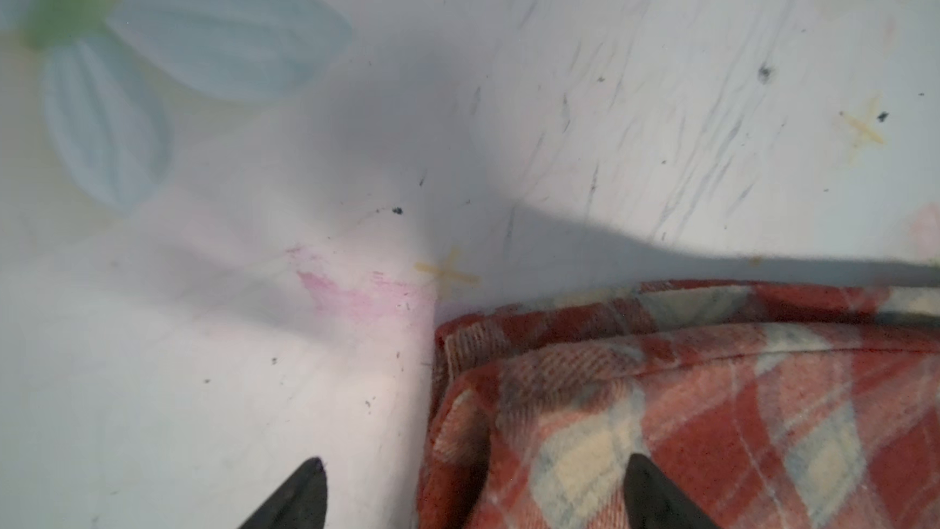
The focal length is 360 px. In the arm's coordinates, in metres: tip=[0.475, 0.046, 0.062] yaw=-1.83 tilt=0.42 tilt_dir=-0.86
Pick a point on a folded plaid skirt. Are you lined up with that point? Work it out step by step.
Folded plaid skirt: at (753, 429)
Where the gripper would land: (444, 393)
Error right in the image ≈ 0.120 m
Error up in the image ≈ -0.019 m
Image right, in the arm's axes = (cos(yaw), sin(yaw)) = (cos(-1.83), sin(-1.83)) = (-0.256, -0.967)
Image up, in the arm's axes = (-sin(yaw), cos(yaw)) = (0.967, -0.256)
Move = error right * image right + error up * image up = 0.120 * (-0.256, -0.967) + (-0.019) * (0.967, -0.256) = (-0.049, -0.111) m
Goal = tip + move = (0.475, 0.046) + (-0.049, -0.111) = (0.426, -0.065) m
Length of the move = sqrt((-0.049)^2 + (-0.111)^2) = 0.121 m
Lined up (within 0.02 m)? 0.121 >= 0.02, so no
